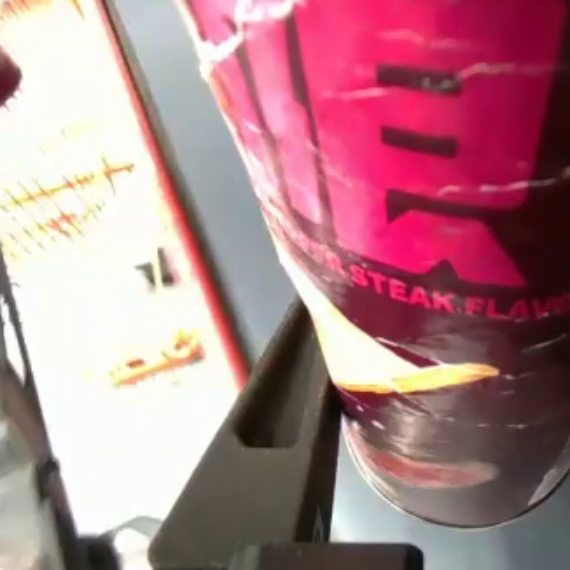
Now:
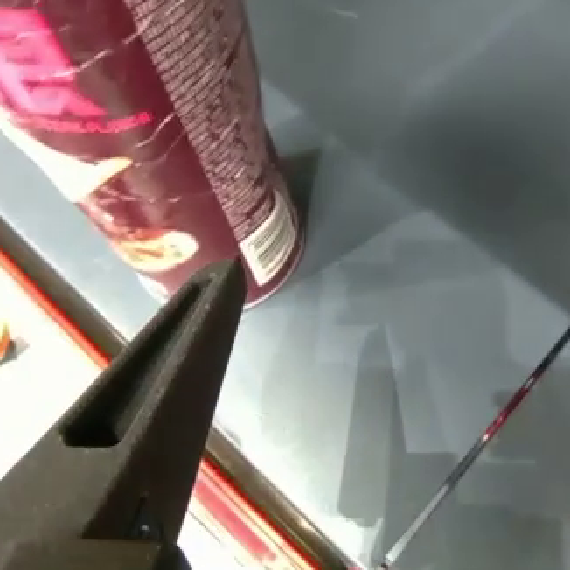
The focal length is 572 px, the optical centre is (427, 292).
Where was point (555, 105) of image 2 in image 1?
out of view
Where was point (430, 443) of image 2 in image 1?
out of view
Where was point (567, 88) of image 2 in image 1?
out of view
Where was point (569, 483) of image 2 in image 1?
out of view
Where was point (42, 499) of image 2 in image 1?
on the gripper
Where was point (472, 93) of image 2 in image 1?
out of view
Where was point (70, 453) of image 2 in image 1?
on the gripper
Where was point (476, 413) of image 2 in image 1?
out of view
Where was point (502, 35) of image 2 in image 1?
out of view
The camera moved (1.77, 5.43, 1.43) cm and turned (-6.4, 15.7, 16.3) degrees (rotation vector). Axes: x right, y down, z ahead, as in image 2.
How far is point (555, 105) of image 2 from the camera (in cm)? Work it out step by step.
Same point in image 1: out of view, so can't triangulate
Depth by eye ≈ 28.8 cm
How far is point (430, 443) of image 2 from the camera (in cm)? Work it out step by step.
Same point in image 1: out of view, so can't triangulate
Depth by eye ≈ 22.7 cm
